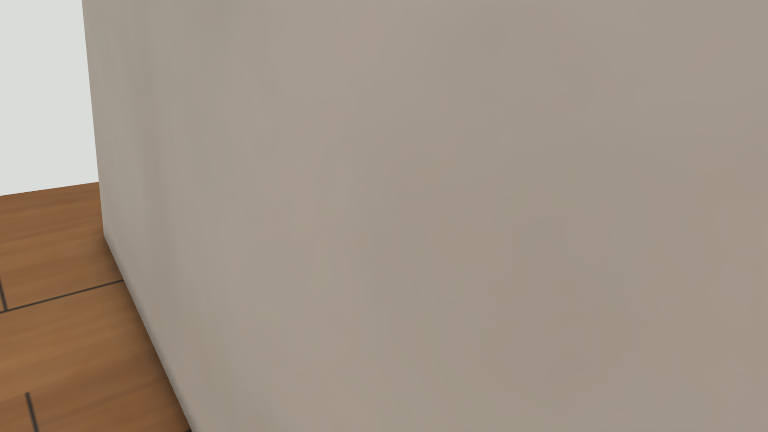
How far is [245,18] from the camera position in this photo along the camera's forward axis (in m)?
0.279

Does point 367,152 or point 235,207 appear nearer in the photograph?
point 367,152

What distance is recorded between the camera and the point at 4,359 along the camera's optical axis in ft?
2.006

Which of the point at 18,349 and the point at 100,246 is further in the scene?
the point at 100,246

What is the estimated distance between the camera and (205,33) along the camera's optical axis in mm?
326

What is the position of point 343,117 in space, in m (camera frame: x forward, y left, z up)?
(0.227, 0.019, 0.047)

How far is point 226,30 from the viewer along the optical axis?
0.301m

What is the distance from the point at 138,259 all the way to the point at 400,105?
0.568m

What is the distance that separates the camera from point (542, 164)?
152 millimetres

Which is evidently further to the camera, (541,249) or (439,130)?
(439,130)

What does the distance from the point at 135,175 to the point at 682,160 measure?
1.874ft

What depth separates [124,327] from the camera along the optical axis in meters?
0.692

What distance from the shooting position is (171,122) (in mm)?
419

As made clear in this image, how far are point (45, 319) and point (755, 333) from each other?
799mm

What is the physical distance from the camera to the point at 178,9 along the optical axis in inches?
13.93

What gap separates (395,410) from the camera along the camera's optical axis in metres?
0.244

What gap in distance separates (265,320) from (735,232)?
30.0 cm

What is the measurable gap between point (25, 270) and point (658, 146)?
85.9cm

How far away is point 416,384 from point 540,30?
0.533ft

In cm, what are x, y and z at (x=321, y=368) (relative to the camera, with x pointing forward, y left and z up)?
(29.8, 3.9, -9.5)

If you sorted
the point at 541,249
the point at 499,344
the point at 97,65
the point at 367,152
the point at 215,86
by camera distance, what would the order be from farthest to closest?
1. the point at 97,65
2. the point at 215,86
3. the point at 367,152
4. the point at 499,344
5. the point at 541,249

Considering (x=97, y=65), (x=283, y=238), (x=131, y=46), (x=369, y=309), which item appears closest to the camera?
(x=369, y=309)

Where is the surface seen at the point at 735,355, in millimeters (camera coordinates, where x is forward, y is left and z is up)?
(121, -90, -36)
